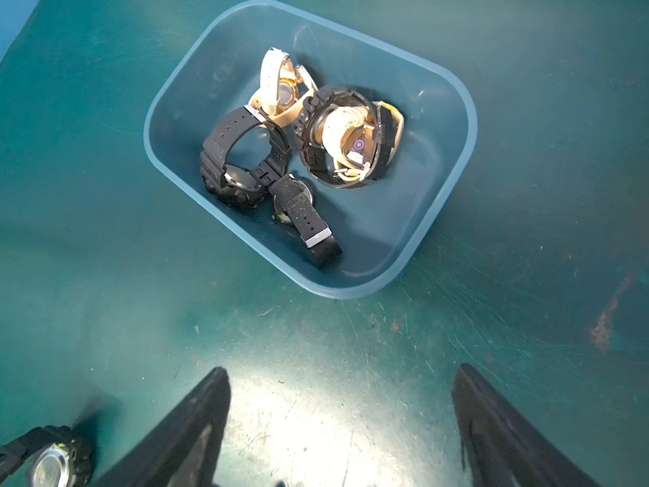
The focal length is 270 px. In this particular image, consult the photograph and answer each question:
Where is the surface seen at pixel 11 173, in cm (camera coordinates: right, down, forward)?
(-39.9, -8.3, 35.8)

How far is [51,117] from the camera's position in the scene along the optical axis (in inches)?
14.36

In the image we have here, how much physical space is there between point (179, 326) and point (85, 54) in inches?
15.30

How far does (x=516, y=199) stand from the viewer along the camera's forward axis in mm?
214

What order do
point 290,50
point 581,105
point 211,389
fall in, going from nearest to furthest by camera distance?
point 211,389 → point 581,105 → point 290,50

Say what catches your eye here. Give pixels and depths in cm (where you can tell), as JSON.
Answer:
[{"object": "bench", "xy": [72, 295], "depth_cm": 29.5}, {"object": "chunky black watch", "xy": [240, 168]}, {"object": "storage box", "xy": [417, 190], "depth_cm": 23.1}, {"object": "cream watch", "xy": [282, 92], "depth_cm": 24.0}, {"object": "thin-strapped black watch", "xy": [307, 218], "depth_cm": 22.3}]

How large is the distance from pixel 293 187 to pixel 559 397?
244 mm

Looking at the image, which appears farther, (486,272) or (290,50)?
(290,50)

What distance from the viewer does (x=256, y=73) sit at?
28.4cm

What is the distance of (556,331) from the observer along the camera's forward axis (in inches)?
7.48

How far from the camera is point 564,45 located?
0.230 metres

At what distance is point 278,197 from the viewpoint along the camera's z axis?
0.248 meters

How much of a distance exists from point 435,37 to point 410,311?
0.247 m

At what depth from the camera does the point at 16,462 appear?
216 millimetres

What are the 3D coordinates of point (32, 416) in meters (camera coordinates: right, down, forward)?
(-0.278, 0.154, 0.274)

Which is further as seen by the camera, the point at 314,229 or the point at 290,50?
the point at 290,50

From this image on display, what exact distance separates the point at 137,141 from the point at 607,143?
45.8cm

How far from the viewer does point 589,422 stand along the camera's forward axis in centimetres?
17.6
